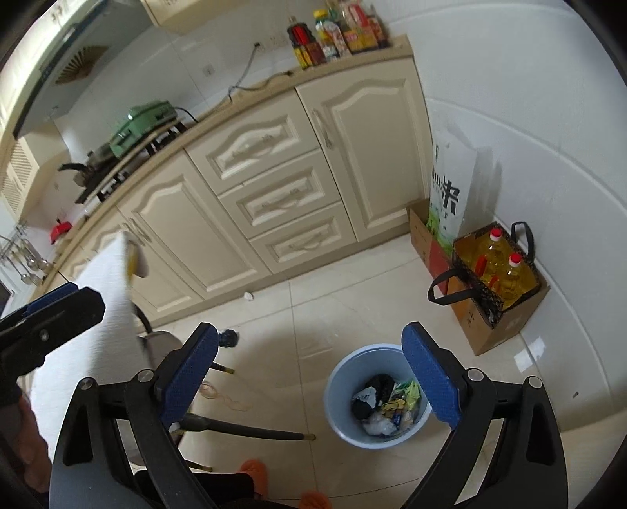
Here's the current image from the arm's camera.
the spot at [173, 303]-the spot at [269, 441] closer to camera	The spot at [269, 441]
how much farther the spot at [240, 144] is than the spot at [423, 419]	32 centimeters
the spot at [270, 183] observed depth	78 centimeters
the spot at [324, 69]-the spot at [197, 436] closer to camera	The spot at [324, 69]
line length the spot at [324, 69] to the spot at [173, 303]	123 centimeters
